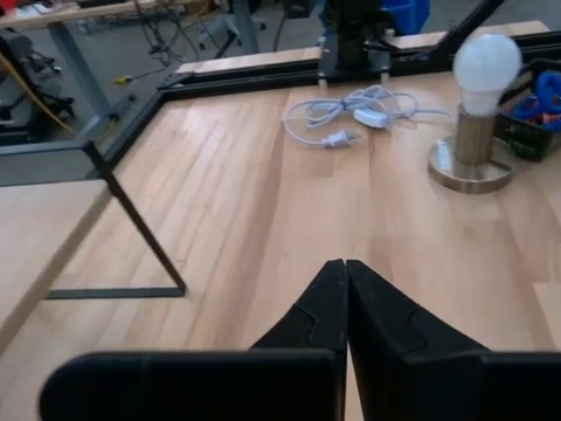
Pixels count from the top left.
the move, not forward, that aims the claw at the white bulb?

Move the gripper 6.1 inches right and 2.9 inches up.

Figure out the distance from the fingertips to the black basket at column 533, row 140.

roughly 16.1 inches

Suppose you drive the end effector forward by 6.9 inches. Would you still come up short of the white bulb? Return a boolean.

True

